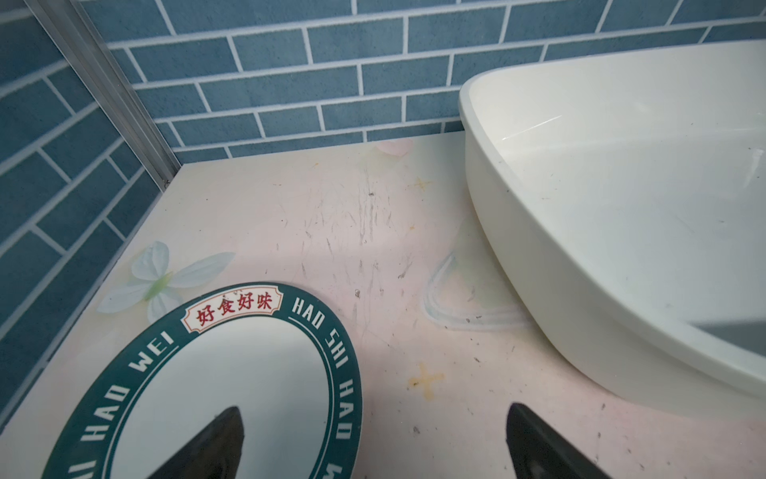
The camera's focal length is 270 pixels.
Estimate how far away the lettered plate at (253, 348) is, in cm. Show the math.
True size ≈ 18.1 cm
Opposite edges: (95, 380), (360, 380)
Size in pixels = 360 - 95 = 265 px
Distance = focal length * true size / size in pixels = 270 * 18.1 / 265 = 18.4 cm
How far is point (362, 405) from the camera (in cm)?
17.6
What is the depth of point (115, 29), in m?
0.309
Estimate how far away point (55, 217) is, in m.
0.291
